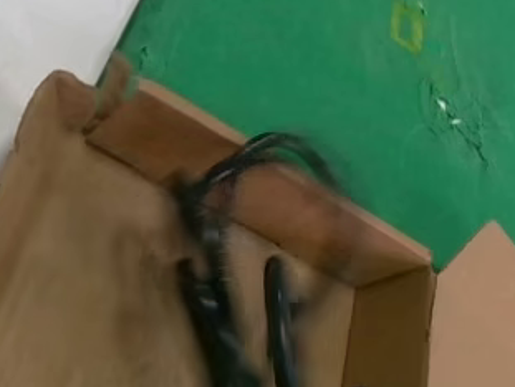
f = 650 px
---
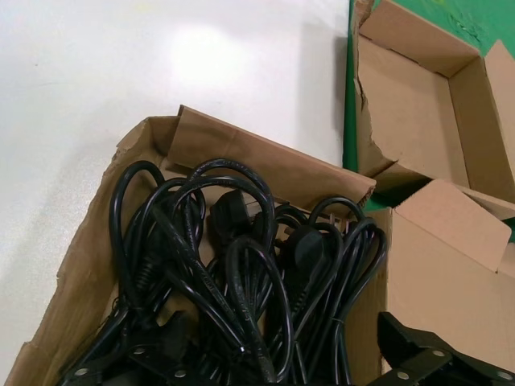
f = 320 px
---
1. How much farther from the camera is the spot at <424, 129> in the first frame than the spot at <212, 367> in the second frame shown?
25 centimeters
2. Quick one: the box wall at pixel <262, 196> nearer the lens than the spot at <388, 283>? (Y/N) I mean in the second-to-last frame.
Y
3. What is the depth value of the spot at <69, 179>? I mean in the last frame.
24 centimeters
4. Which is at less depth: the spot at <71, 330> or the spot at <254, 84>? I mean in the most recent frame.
The spot at <71, 330>
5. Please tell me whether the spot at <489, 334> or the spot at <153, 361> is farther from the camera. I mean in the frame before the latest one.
The spot at <489, 334>
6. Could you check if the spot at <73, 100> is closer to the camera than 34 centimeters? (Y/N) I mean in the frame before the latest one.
Y
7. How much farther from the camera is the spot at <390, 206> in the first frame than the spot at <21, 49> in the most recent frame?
14 centimeters
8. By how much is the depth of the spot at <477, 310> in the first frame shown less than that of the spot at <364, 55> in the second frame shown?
6 centimeters
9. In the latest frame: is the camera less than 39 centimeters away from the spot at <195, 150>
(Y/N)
Y
